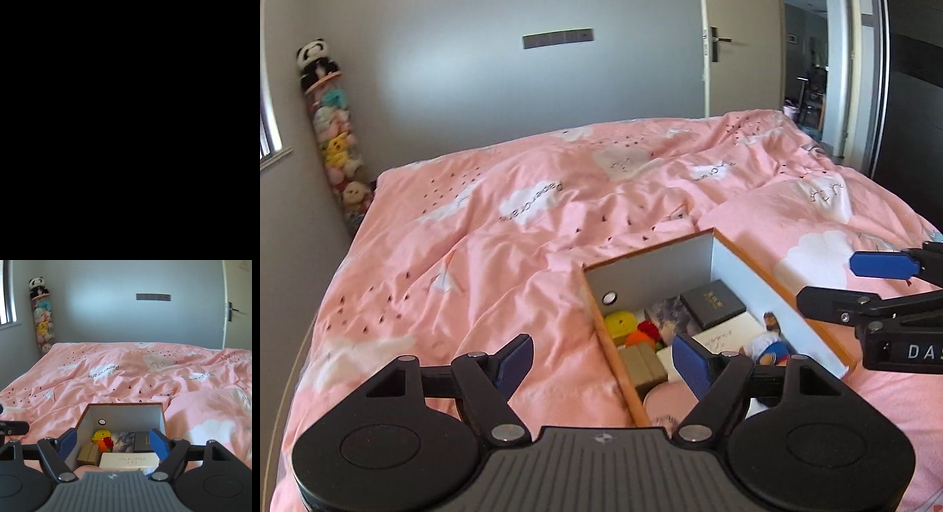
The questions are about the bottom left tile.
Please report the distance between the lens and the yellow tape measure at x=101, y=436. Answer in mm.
Around 454 millimetres
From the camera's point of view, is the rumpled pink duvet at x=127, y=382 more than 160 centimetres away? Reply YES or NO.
NO
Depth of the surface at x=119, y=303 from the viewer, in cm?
Around 185.3 centimetres
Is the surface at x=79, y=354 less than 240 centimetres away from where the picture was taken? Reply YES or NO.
YES
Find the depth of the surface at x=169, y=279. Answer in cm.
Around 164.4 centimetres
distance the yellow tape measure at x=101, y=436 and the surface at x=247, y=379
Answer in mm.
Around 812 millimetres
